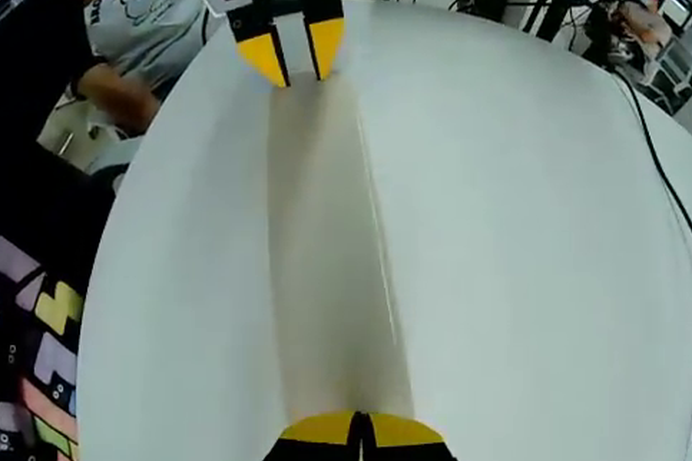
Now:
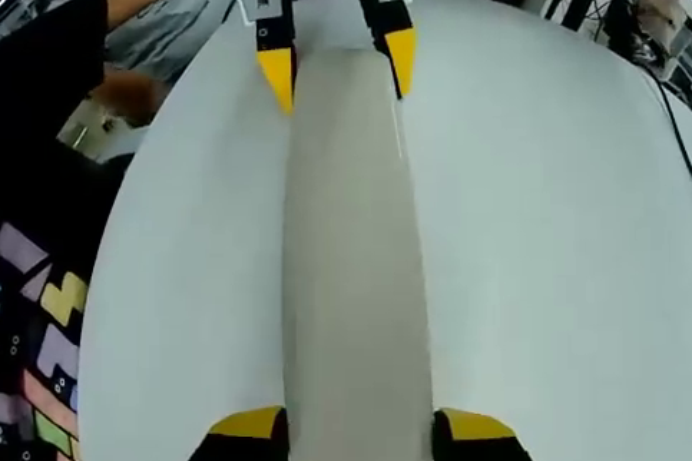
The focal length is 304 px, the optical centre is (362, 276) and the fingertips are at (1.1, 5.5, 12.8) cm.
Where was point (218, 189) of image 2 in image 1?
[210, 197]
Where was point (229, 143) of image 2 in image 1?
[220, 152]
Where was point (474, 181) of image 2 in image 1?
[439, 184]
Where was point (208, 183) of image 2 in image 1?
[201, 192]
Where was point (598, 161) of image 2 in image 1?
[564, 165]
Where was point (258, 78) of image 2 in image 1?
[246, 88]
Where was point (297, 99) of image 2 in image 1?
[282, 112]
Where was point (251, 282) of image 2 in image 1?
[240, 285]
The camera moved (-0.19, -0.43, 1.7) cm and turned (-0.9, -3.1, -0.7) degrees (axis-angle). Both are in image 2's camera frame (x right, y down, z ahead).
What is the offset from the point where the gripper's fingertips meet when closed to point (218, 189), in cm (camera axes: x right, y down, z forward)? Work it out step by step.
Same point in image 1: (210, 197)
Lens distortion: too large to triangulate
Estimated depth ~ 16.3 cm
Right of the camera ~ -8.7 cm
Down from the camera ~ -5.2 cm
From the fingertips = (right, down, depth) - fingertips = (-8.7, -5.2, 16.3) - (1.1, 5.5, 12.8) = (-9.8, -10.7, 3.5) cm
Between the fingers? no
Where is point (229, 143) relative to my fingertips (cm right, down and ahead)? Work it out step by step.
Same point in image 1: (220, 152)
Lens distortion: too large to triangulate
Estimated depth ~ 17.3 cm
Right of the camera ~ -8.8 cm
Down from the camera ~ -8.7 cm
From the fingertips = (right, down, depth) - fingertips = (-8.8, -8.7, 17.3) - (1.1, 5.5, 12.8) = (-9.9, -14.2, 4.5) cm
Between the fingers? no
